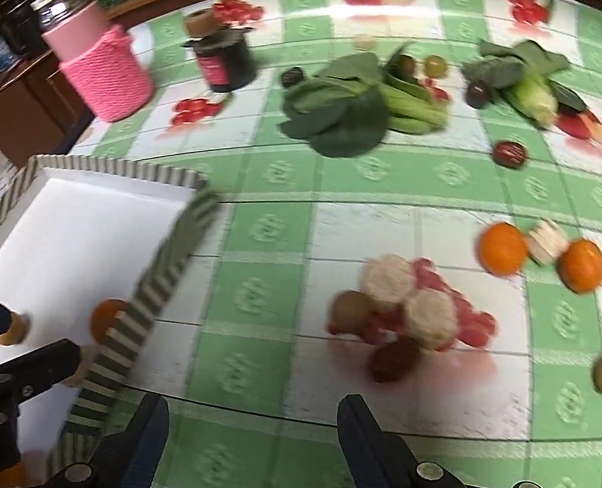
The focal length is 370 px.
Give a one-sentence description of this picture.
A gripper reaches over a table with a patterned cloth, where small round fruit-like items, leafy greens, a tray and some containers are laid out.
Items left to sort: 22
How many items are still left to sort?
There are 22 items left to sort.
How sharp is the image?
Somewhat soft and blurry
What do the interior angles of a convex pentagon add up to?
The interior angles of a convex pentagon add up to 540 degrees.
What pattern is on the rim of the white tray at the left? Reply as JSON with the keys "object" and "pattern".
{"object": "tray rim", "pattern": "striped"}
Depth estimate for pixel (355,457), please.
87 mm.
